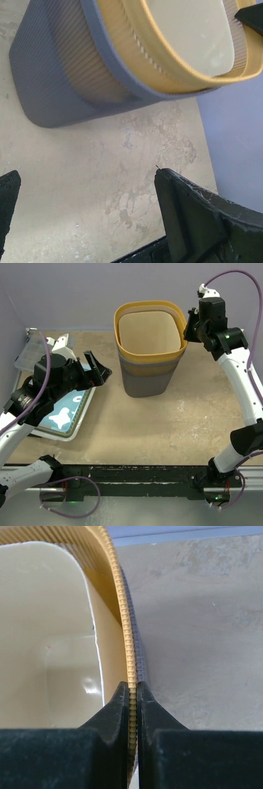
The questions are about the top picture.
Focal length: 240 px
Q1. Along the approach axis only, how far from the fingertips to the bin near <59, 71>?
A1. ~18.6 centimetres

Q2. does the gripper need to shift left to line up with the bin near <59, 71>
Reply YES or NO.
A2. YES

